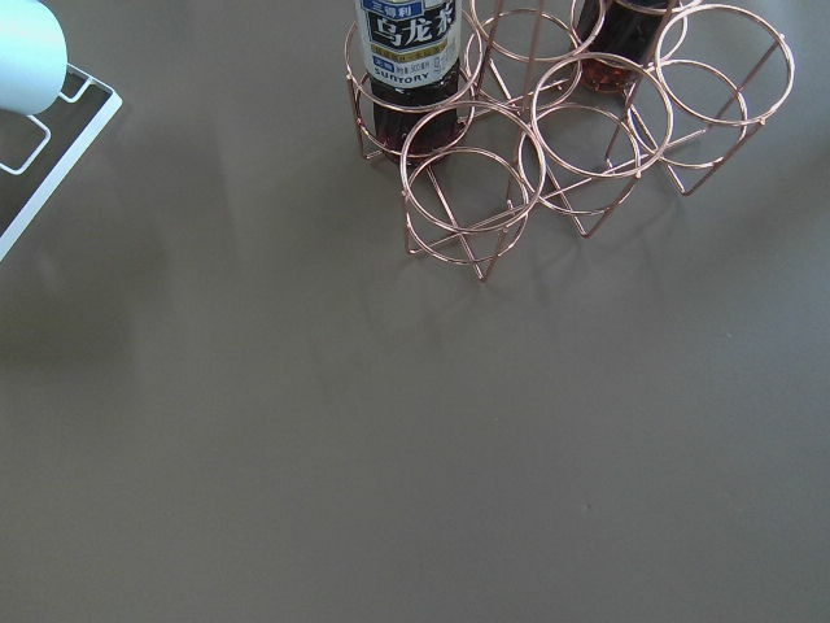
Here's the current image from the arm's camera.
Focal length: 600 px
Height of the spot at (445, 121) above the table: 0.061 m
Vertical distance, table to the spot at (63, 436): 0.000 m
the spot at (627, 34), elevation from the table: 0.079 m
